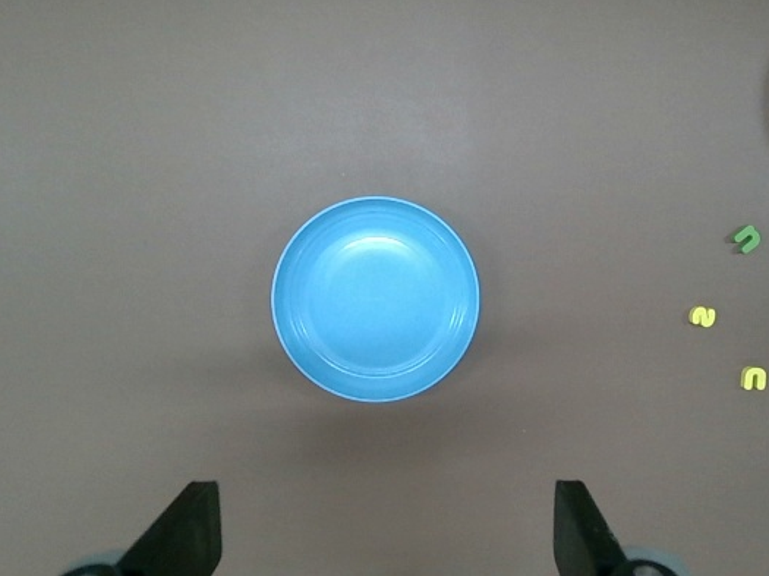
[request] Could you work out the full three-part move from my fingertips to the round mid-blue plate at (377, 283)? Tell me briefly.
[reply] It's 3.7cm left, 2.3cm up and 39.7cm forward.
